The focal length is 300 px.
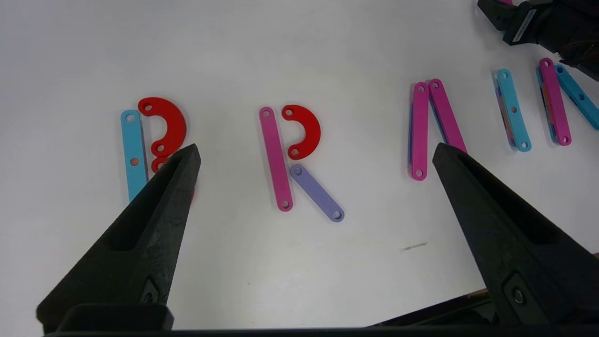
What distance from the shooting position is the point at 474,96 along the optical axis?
0.420m

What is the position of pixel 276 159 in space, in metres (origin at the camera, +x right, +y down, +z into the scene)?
(-0.024, -0.008, 0.363)

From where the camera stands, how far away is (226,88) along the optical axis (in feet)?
1.225

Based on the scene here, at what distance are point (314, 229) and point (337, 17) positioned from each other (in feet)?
0.929

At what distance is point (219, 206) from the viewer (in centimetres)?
35.2

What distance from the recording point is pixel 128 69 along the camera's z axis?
361 mm

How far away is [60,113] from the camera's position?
34.3 cm

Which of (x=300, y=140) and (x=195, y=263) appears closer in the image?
(x=195, y=263)

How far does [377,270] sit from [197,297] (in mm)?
212

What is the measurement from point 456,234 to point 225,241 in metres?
0.290

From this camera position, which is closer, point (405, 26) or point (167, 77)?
point (167, 77)

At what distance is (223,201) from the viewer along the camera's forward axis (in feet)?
1.160

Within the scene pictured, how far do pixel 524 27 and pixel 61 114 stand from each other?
57.4 centimetres

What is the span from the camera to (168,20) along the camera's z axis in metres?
0.376

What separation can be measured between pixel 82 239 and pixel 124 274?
0.326 m

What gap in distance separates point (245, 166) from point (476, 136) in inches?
12.33

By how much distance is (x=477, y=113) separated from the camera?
41.6 cm

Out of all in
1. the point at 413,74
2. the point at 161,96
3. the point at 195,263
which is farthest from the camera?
the point at 413,74

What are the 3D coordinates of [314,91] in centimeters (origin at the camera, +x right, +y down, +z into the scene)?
(2.3, -9.6, 38.8)

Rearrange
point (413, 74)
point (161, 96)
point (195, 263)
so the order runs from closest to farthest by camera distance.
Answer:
point (195, 263)
point (161, 96)
point (413, 74)

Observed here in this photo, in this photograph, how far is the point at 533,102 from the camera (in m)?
0.432

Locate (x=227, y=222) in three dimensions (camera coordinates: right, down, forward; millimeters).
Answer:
(-80, 65, 351)

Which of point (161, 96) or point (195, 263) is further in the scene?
point (161, 96)
